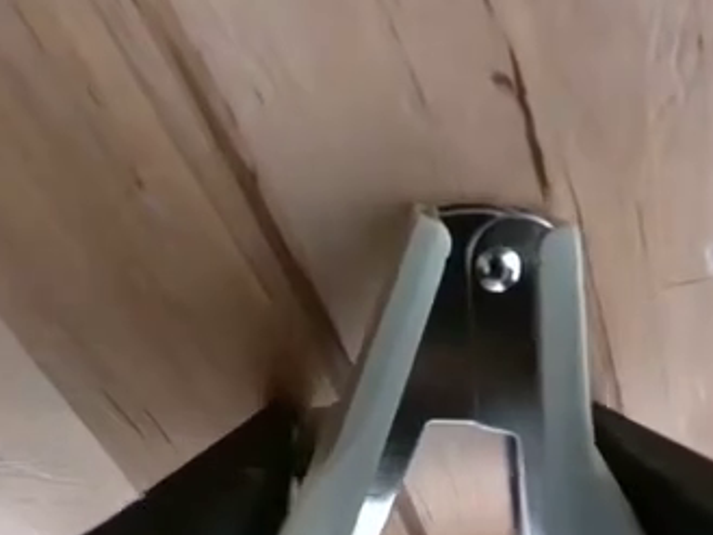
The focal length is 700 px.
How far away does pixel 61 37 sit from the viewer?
0.269 ft

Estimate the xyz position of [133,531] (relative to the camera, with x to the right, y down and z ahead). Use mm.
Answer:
(-21, 25, 66)

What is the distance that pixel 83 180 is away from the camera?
0.092m

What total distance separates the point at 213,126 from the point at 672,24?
55 mm

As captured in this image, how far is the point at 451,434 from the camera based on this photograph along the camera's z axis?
109 mm

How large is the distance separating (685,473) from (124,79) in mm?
80

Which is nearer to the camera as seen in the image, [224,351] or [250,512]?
[250,512]

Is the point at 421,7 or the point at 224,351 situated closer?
the point at 421,7

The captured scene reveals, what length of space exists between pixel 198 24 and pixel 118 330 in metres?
0.048

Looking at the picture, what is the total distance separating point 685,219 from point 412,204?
0.124ft

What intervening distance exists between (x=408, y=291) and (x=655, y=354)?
49mm

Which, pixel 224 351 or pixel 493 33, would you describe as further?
pixel 224 351

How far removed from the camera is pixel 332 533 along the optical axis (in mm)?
83

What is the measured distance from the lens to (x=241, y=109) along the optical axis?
8.7 cm

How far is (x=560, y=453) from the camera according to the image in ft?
0.275

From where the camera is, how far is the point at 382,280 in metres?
0.101

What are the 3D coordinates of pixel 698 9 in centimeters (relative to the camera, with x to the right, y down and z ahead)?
(3.9, -2.9, 8.0)

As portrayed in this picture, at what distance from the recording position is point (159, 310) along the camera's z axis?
0.340 feet

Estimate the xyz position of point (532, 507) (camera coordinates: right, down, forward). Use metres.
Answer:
(0.025, 0.034, 0.097)

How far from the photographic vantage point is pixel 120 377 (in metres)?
0.111

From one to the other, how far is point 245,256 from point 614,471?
57 mm
